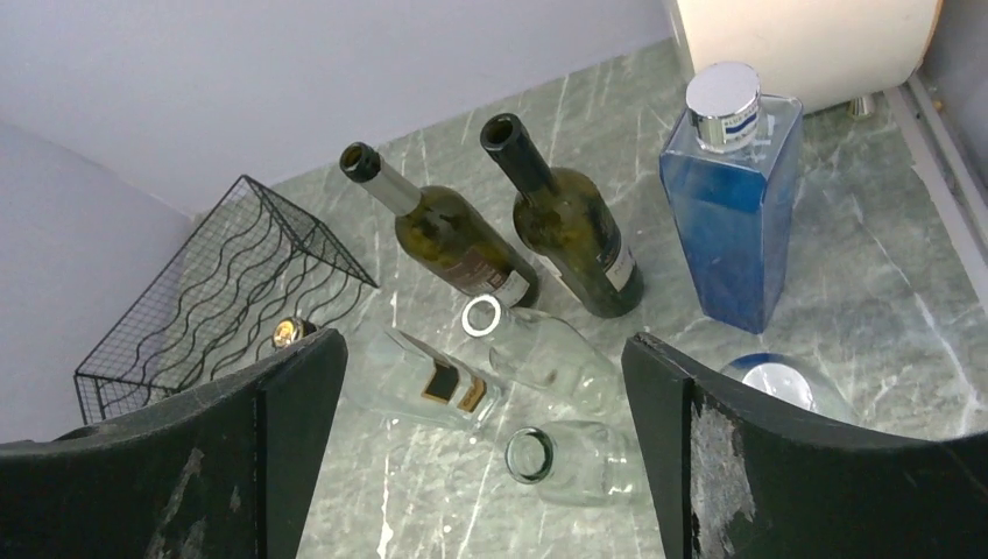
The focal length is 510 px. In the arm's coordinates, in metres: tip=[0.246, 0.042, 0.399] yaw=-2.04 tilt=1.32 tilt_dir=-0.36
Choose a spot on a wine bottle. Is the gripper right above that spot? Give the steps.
Wine bottle: at (447, 238)
Where the gripper would land: (672, 455)
Error right in the image ≈ -0.143 m
Error up in the image ≈ 0.172 m
Image right, in the arm's axes = (cos(yaw), sin(yaw)) = (cos(-2.04), sin(-2.04)) = (-0.452, -0.892)
Image up, in the arm's axes = (-sin(yaw), cos(yaw)) = (0.892, -0.452)
Move = error right * image right + error up * image up = -0.143 * (-0.452, -0.892) + 0.172 * (0.892, -0.452) = (0.218, 0.050) m
New position = tip + move = (0.246, 0.042) + (0.218, 0.050) = (0.464, 0.092) m
Length of the move = sqrt(0.218^2 + 0.050^2) = 0.224 m
Lined up (within 0.02 m)? 0.224 >= 0.02, so no
